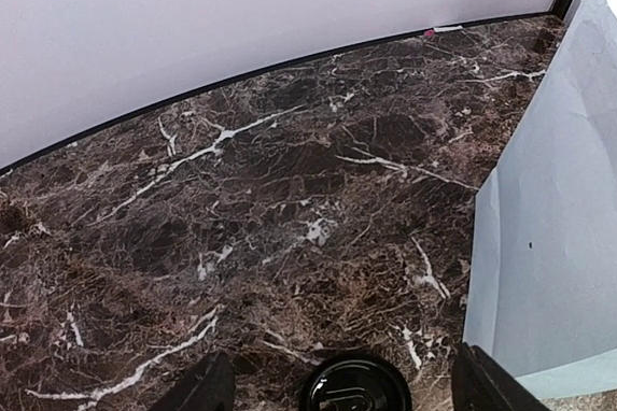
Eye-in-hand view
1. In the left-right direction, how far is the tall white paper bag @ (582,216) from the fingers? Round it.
5 in right
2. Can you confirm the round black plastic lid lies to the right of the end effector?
yep
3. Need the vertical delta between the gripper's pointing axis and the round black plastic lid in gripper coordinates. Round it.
7 in down
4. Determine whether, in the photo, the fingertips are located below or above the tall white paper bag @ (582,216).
below
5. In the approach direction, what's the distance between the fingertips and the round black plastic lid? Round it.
4 in
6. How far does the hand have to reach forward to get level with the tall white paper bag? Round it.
3 in
